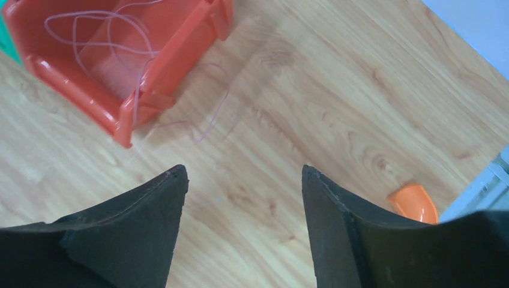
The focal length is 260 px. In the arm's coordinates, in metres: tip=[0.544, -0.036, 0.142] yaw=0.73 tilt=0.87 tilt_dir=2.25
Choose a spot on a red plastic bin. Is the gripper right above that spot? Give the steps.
Red plastic bin: pixel (186, 23)
Going straight down, the gripper lands at: (240, 159)
Error right in the picture ≈ -0.040 m
Error up in the picture ≈ 0.107 m
Picture right, in the arm's axes = (cos(yaw), sin(yaw)) = (cos(0.73), sin(0.73)) = (0.745, 0.667)
Picture up, in the arm's axes = (-sin(yaw), cos(yaw)) = (-0.667, 0.745)
Move = error right * picture right + error up * picture up = -0.040 * (0.745, 0.667) + 0.107 * (-0.667, 0.745) = (-0.101, 0.053) m
New position = tip + move = (0.544, -0.036) + (-0.101, 0.053) = (0.443, 0.017) m
Distance to move = sqrt((-0.101)^2 + 0.053^2) = 0.114 m
Lined up (within 0.02 m)? 0.114 >= 0.02, so no
